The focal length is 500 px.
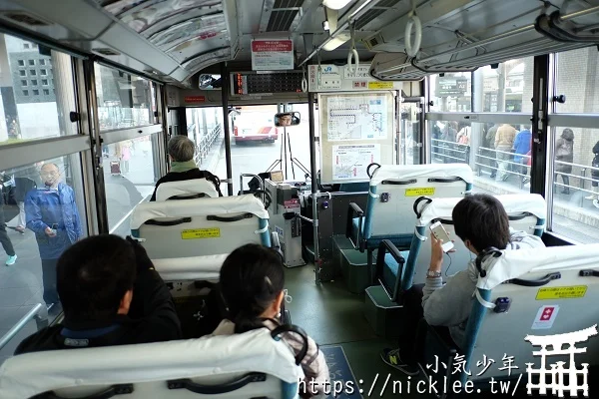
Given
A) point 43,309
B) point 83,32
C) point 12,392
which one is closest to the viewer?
point 12,392

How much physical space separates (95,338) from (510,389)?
1892 mm

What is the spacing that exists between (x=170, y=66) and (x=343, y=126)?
2293 mm

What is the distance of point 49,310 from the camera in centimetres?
295

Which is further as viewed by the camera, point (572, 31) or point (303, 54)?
point (303, 54)

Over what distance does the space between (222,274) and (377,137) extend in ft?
15.8

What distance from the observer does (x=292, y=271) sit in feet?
18.3

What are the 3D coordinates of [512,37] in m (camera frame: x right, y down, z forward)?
(1.32, -1.01, 3.10)

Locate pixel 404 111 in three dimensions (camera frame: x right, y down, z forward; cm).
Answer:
(140, -118, 666)

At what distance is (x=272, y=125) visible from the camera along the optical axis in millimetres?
6898

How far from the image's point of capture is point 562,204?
4.01m

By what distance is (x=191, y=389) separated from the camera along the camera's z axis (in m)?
1.34

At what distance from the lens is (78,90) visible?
327 centimetres

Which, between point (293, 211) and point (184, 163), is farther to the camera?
point (293, 211)

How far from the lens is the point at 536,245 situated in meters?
2.45

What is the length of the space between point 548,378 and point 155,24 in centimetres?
289

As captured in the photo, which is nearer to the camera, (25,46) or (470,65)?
(25,46)

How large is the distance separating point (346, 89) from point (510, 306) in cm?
426

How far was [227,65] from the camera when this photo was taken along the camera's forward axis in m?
6.50

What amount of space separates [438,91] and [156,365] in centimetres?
583

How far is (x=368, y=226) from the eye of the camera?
4059 mm

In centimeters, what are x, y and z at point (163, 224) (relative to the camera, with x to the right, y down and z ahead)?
(-81, 15, 298)

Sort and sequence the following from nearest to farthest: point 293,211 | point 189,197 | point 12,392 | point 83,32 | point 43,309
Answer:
1. point 12,392
2. point 83,32
3. point 43,309
4. point 189,197
5. point 293,211
